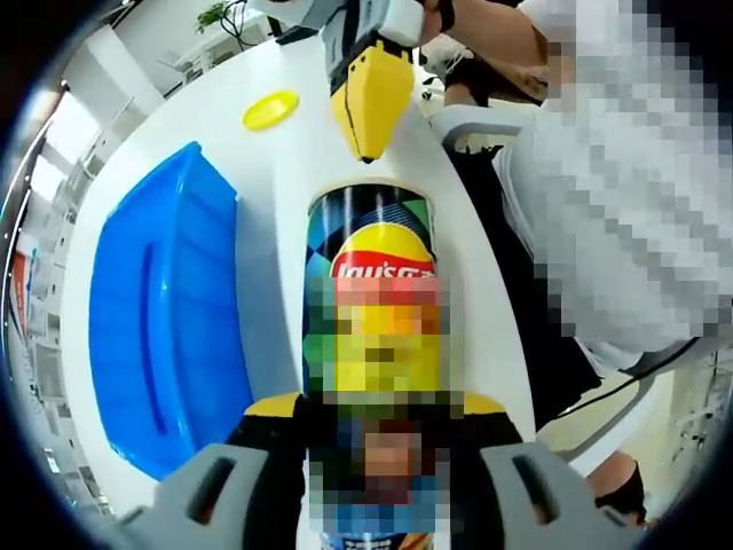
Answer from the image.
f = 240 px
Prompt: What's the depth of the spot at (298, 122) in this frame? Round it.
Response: 21 cm

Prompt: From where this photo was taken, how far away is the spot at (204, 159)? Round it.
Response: 13 cm

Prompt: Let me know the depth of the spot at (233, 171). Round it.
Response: 20 cm

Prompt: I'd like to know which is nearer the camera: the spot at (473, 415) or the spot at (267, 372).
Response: The spot at (473, 415)

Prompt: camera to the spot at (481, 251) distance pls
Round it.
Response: 15 cm

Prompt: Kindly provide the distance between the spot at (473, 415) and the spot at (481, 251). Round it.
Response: 11 cm

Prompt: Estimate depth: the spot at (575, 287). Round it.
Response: 16 cm

